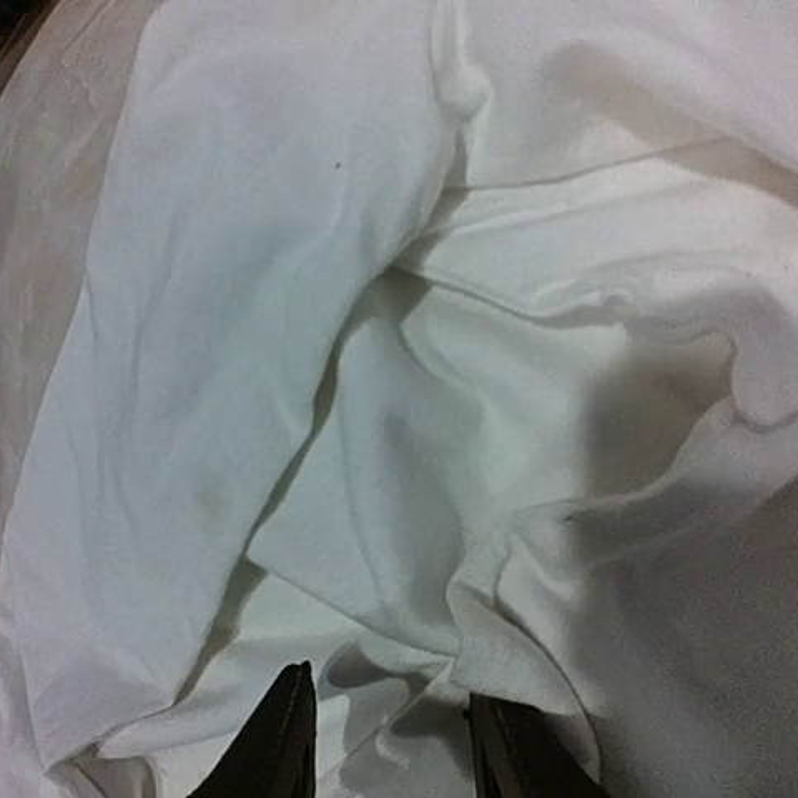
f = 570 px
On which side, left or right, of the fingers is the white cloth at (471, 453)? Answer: Right!
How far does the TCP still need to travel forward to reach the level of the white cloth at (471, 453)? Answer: About 2.0 cm along the axis.
